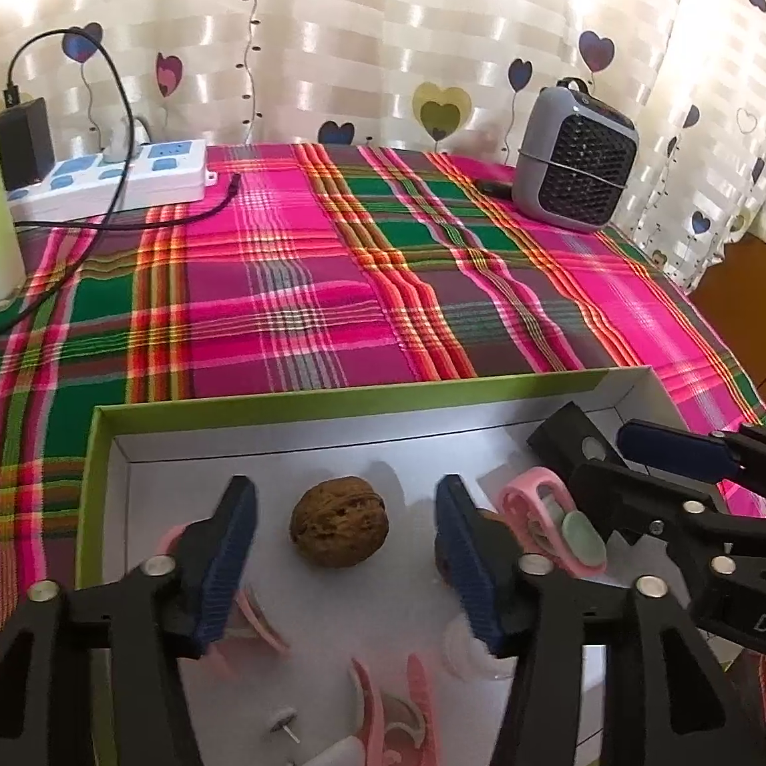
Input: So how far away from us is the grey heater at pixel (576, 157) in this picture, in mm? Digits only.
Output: 275
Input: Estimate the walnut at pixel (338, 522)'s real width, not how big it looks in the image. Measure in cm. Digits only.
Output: 3.0
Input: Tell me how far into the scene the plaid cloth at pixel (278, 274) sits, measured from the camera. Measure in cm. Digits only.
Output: 21.5
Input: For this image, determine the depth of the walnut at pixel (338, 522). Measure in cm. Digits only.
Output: 11.4
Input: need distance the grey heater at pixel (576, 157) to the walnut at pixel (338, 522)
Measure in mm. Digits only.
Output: 347
